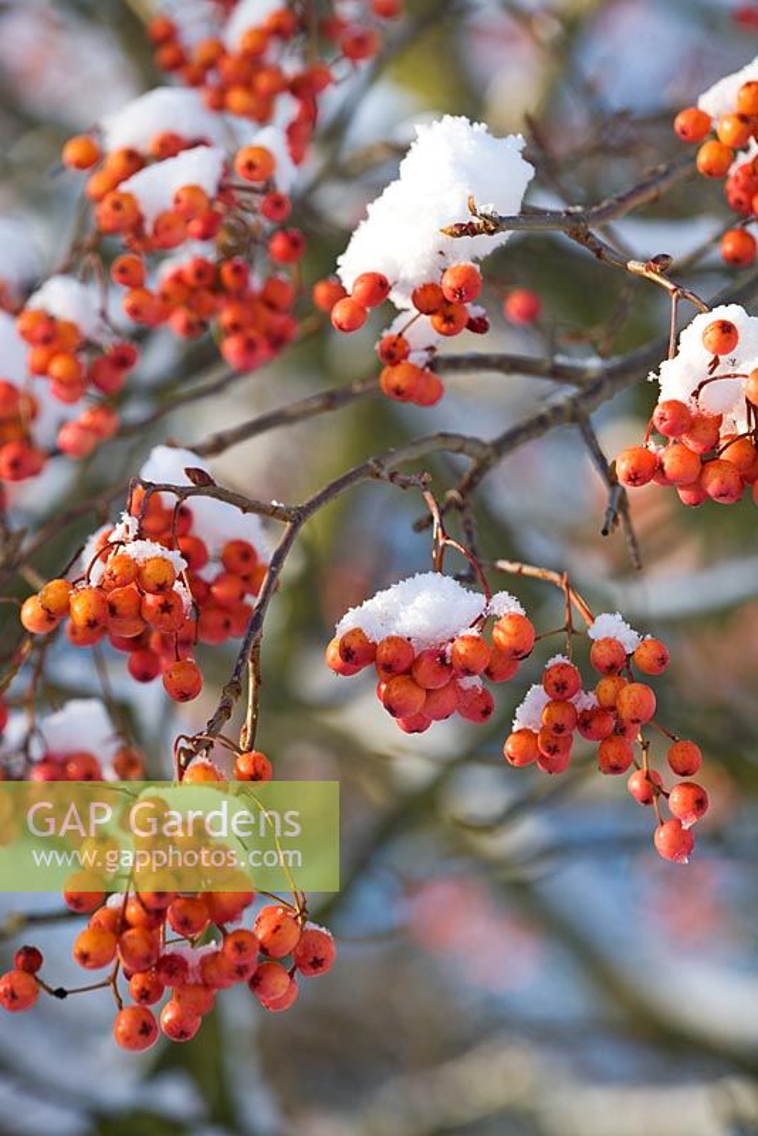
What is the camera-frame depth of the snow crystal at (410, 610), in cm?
142.2
